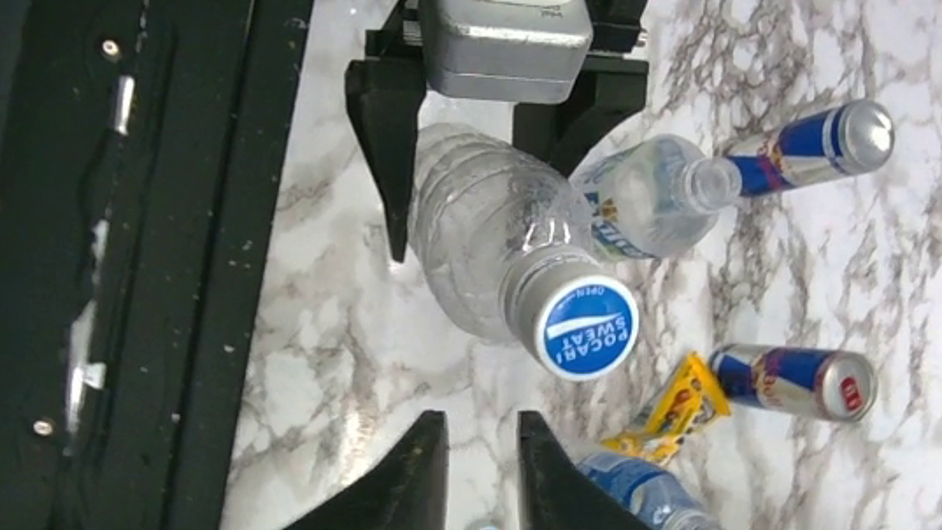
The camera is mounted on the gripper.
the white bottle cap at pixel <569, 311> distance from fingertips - 41 millimetres
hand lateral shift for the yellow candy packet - 156 millimetres to the right
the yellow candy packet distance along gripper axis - 239 millimetres
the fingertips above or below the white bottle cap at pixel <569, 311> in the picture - below
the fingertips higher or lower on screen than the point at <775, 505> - higher
